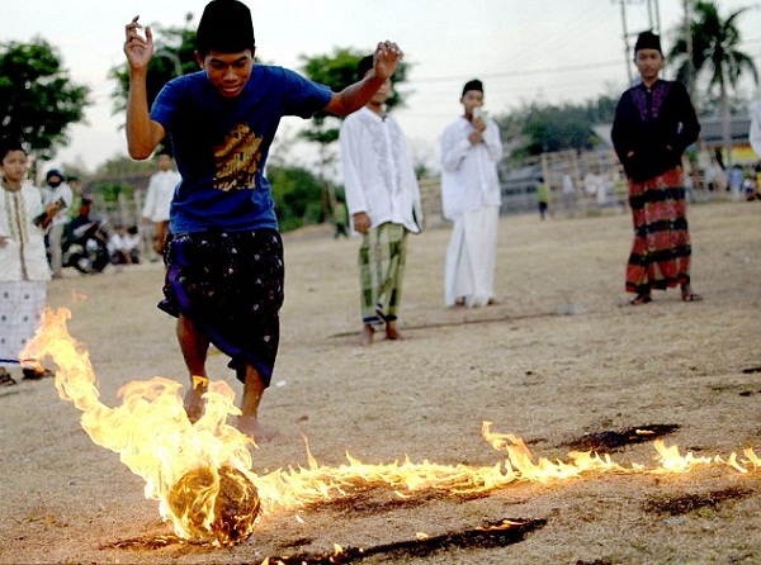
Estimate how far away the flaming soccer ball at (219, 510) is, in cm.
302.9
